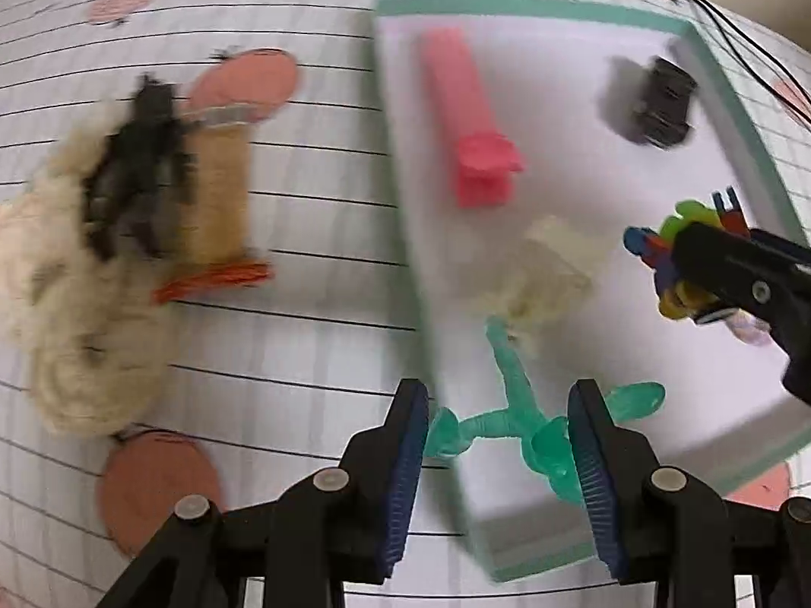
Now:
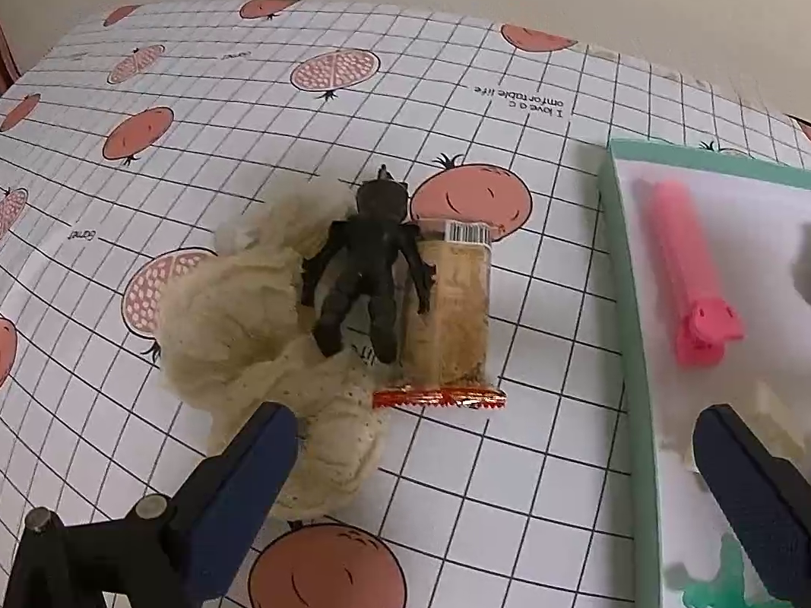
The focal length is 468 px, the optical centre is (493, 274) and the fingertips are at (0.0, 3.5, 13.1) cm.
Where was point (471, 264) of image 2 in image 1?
[230, 144]
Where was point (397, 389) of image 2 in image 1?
[174, 281]
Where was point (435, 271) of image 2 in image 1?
[196, 159]
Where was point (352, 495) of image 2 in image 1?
[156, 397]
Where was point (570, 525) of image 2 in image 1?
[362, 392]
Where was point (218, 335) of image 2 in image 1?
[14, 270]
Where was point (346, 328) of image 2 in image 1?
[120, 234]
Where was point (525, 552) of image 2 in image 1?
[321, 427]
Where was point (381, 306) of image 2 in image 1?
[147, 204]
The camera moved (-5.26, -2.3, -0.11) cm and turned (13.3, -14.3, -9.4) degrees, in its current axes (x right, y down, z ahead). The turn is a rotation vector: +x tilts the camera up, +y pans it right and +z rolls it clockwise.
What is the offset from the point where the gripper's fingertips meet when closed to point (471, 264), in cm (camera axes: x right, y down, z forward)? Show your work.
Match in image 1: (230, 144)
Lens distortion: too large to triangulate
Estimated depth ≈ 21.8 cm
Right of the camera = (x − centre x) × depth / focal length = (471 − 493) × 21.8 / 468 = -1.0 cm
Down from the camera = (y − centre y) × depth / focal length = (264 − 274) × 21.8 / 468 = -0.5 cm
Offset = (right, down, depth) − fingertips = (-1.0, -0.5, 21.8) − (0.0, 3.5, 13.1) = (-1.0, -4.0, 8.7) cm
Would the fingertips close on that exact spot? no
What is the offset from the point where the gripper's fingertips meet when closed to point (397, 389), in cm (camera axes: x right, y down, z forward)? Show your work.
Match in image 1: (174, 281)
Lens distortion: too large to triangulate
Estimated depth ≈ 19.5 cm
Right of the camera ≈ -4.1 cm
Down from the camera ≈ 5.0 cm
Offset = (right, down, depth) − fingertips = (-4.1, 5.0, 19.5) − (0.0, 3.5, 13.1) = (-4.1, 1.5, 6.4) cm
Would the fingertips close on that exact spot? no
